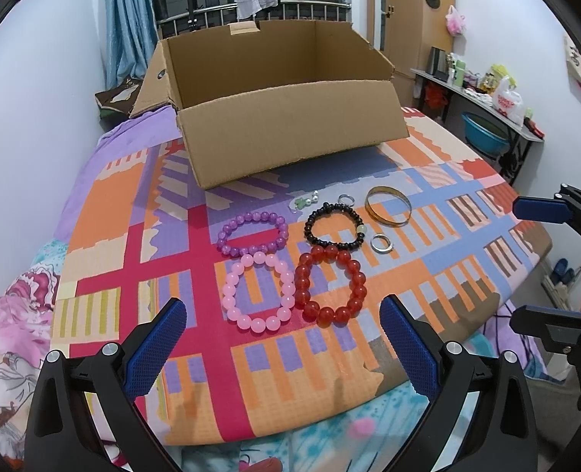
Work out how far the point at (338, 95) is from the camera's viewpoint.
9.2 in.

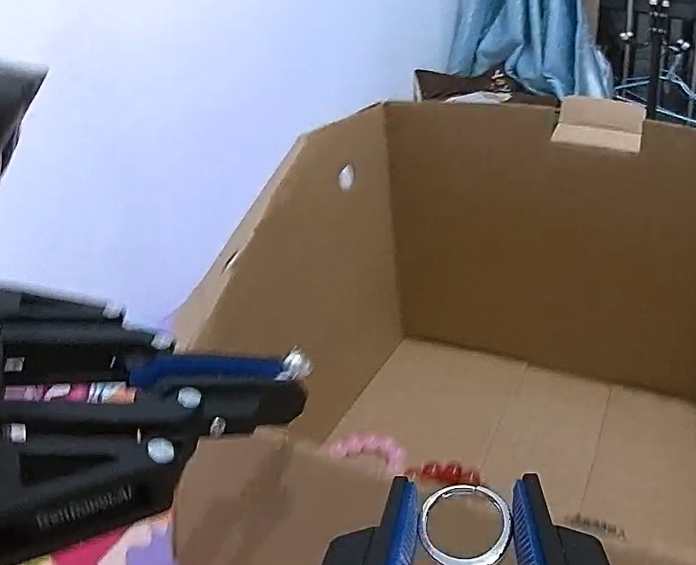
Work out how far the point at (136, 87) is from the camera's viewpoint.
34.2 in.

